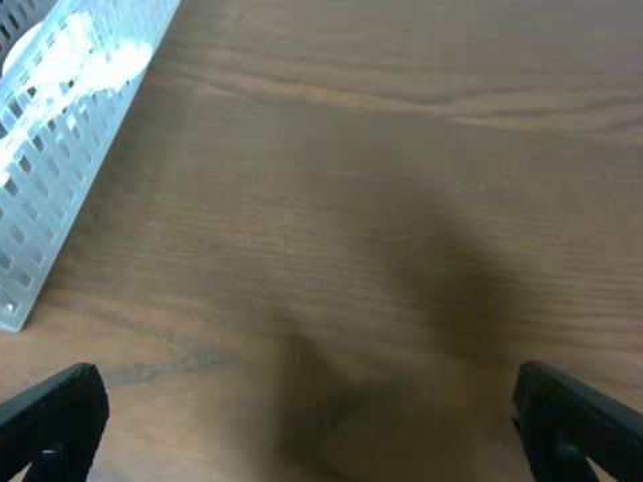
### which is deeper pixel x=536, y=24 or pixel x=201, y=240
Return JSON.
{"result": "pixel x=536, y=24"}

### What's farther from the viewpoint: pixel x=430, y=387 or pixel x=197, y=161? Return JSON.
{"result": "pixel x=197, y=161"}

### Tell me how far into the scene pixel x=239, y=273 sits, measured from the camera. Report lengths in inches. Return JSON.
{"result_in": 9.1}

### what is distance between pixel x=430, y=387 and pixel x=201, y=240
Report lengths in inches. Return JSON.
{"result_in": 5.6}

### What's the camera depth reading for pixel x=241, y=193? Report lengths in inches. Return JSON.
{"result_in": 10.2}

